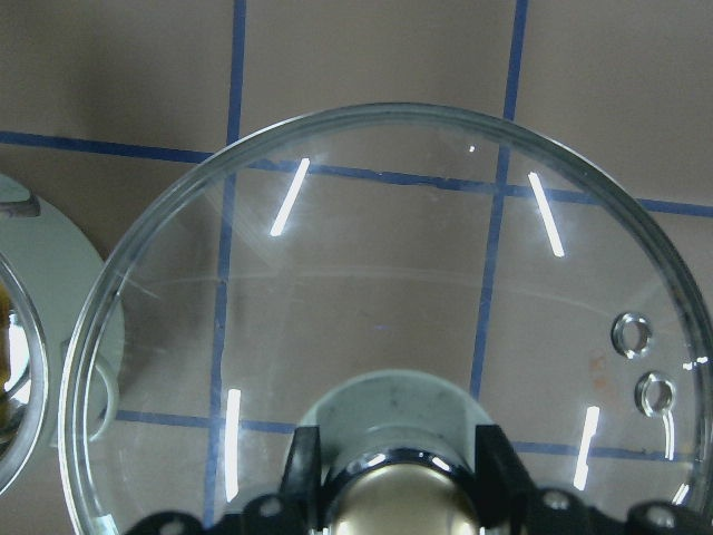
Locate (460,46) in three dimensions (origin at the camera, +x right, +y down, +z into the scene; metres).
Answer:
(0.083, -0.186, 0.439)

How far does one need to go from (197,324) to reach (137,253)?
0.758 feet

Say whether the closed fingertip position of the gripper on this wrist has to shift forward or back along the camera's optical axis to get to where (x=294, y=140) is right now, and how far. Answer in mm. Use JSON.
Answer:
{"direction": "forward", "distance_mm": 31}

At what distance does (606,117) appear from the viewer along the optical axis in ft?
1.483

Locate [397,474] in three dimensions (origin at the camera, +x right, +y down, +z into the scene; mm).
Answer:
(9, 53, 130)

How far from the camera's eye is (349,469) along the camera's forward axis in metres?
0.133

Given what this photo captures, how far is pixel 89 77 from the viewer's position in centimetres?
42.9

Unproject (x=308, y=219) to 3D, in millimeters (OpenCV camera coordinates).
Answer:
(-42, -35, 395)

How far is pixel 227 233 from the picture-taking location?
1.310 ft

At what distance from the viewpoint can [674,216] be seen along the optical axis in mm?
467

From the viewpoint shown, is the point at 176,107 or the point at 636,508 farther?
the point at 176,107

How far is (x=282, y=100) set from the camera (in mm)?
439

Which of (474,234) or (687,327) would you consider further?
(474,234)

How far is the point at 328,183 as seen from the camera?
1.418 ft

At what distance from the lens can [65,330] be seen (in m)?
0.348

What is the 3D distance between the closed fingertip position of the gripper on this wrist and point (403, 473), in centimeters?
3.0

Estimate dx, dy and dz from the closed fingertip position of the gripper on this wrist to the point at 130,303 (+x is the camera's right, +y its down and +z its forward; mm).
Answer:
(-100, -45, 38)

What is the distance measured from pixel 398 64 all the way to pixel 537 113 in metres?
0.129

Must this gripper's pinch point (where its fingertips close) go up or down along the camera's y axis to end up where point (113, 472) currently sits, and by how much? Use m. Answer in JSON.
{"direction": "down", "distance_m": 0.023}

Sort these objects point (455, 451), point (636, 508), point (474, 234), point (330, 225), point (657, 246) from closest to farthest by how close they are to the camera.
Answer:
point (636, 508) < point (455, 451) < point (657, 246) < point (330, 225) < point (474, 234)

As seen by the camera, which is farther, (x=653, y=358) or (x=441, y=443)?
(x=653, y=358)

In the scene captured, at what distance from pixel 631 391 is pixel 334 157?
300 millimetres

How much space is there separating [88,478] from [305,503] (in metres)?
0.120

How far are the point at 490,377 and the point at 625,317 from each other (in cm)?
28.9

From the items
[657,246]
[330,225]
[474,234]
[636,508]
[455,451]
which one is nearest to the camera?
[636,508]

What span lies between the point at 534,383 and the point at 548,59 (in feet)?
0.937

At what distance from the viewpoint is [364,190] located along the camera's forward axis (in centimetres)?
44.6
